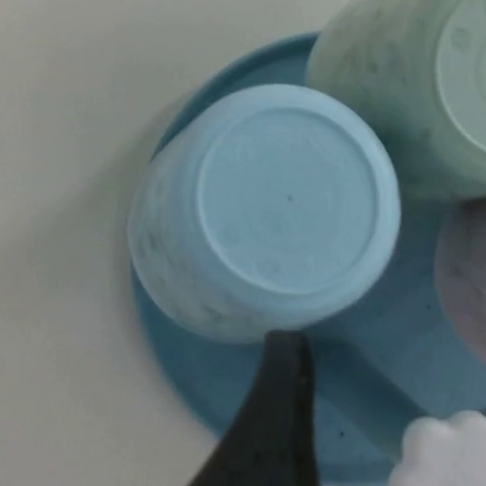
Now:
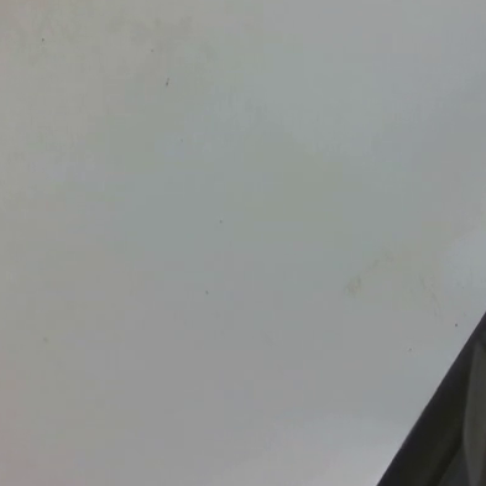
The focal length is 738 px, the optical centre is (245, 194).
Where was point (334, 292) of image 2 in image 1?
out of view
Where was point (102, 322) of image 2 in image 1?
out of view
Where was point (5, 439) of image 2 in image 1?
out of view
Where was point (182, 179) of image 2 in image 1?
out of view
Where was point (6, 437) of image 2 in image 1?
out of view
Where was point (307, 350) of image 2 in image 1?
out of view
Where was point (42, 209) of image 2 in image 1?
out of view
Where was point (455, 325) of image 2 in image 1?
out of view
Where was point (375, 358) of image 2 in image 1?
out of view
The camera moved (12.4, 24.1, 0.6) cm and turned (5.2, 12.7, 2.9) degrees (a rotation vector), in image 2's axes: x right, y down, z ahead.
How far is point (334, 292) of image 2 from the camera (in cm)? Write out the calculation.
In image 1: out of view, so can't triangulate
Depth by eye ≈ 33.9 cm
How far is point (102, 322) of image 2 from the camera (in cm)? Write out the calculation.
In image 1: out of view, so can't triangulate
Depth by eye ≈ 30.8 cm
